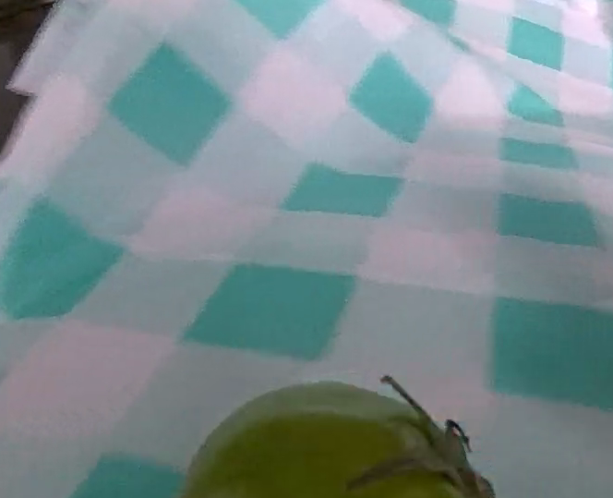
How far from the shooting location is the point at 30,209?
0.250m

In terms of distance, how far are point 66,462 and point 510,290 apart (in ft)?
0.598

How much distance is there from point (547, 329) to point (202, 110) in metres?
0.214

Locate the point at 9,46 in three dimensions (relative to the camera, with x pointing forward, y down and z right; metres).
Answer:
(0.576, -0.257, -0.340)

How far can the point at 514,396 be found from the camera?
174mm

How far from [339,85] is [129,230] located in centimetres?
17.0

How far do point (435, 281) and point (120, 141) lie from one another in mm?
171

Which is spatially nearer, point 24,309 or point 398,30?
point 24,309

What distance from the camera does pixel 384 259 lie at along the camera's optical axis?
0.252m

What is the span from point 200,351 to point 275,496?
133mm

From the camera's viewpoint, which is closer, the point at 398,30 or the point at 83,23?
the point at 83,23

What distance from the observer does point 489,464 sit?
150mm

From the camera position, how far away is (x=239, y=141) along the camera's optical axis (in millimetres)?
323

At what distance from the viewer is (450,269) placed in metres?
0.243

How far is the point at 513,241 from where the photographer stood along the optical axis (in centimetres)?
26.5

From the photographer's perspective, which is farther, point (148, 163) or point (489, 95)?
point (489, 95)

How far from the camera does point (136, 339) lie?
0.212m

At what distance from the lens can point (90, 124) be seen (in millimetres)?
273

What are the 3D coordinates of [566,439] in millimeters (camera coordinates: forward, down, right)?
(156, 56, 81)

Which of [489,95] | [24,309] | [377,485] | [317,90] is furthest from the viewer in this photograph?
[489,95]

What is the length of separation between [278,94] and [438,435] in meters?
0.289

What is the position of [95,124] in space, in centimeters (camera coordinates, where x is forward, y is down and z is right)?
(27.4, -6.8, -10.6)

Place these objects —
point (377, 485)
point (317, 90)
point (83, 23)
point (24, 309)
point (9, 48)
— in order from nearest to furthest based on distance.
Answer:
1. point (377, 485)
2. point (24, 309)
3. point (83, 23)
4. point (317, 90)
5. point (9, 48)
